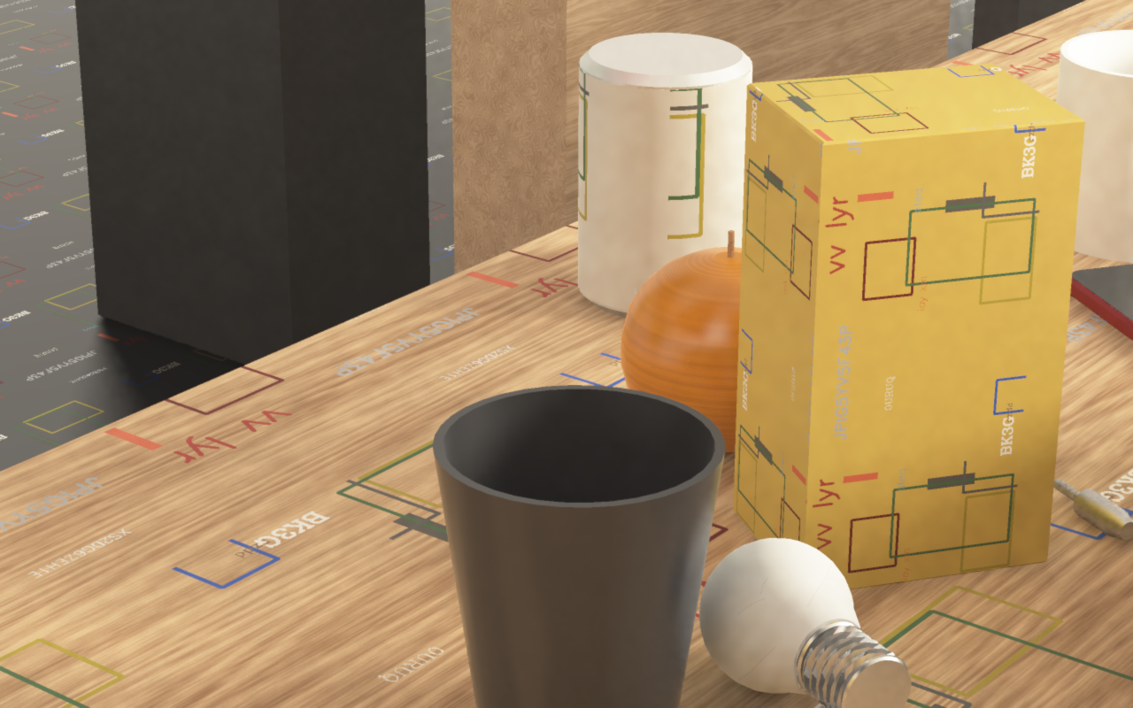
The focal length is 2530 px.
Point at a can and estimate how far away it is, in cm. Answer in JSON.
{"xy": [657, 157], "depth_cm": 105.9}
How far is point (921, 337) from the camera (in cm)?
83.5
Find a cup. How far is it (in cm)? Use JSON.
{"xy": [578, 565], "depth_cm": 71.5}
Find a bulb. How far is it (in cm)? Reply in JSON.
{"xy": [796, 629], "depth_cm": 76.8}
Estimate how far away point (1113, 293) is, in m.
1.101
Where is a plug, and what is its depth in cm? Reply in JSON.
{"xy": [1098, 511], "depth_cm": 90.2}
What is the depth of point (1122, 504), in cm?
92.7
